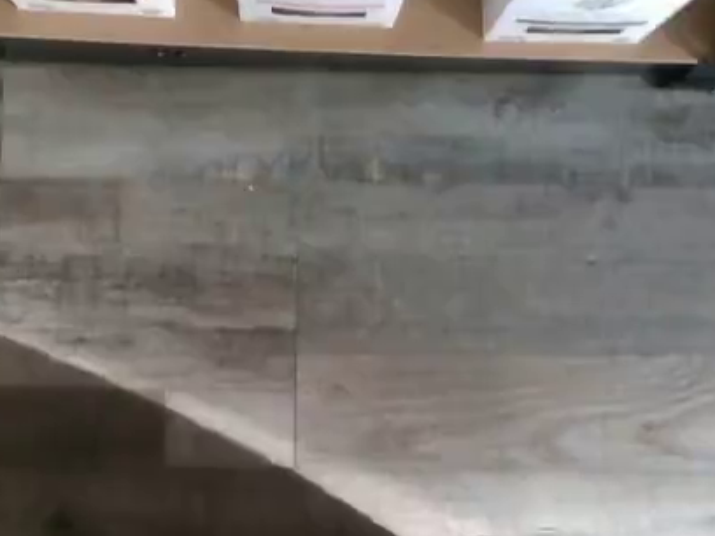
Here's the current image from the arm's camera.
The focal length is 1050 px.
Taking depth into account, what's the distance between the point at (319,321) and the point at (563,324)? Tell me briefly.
Close to 204 millimeters.
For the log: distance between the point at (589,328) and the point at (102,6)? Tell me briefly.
Estimated: 469 millimeters.
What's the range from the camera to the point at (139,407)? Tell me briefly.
861 millimeters.
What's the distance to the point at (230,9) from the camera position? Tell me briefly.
Depth: 818 millimeters.
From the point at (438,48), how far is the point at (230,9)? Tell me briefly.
165 millimeters or so.
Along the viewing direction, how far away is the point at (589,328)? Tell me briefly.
That's 893 millimeters.
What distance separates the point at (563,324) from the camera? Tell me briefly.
892 millimeters or so.
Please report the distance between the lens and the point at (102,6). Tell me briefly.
I'd estimate 789 millimeters.
